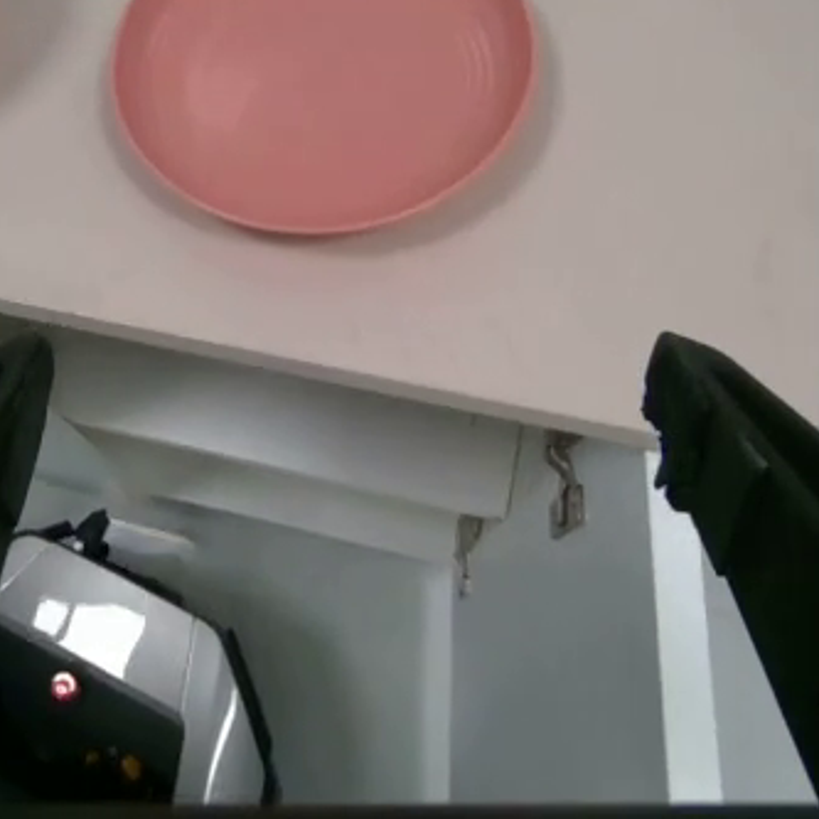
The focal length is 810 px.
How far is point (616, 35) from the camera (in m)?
0.334
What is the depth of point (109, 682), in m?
0.814
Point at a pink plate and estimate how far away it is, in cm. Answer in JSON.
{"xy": [320, 79], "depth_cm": 34.4}
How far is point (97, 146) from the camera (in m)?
0.335
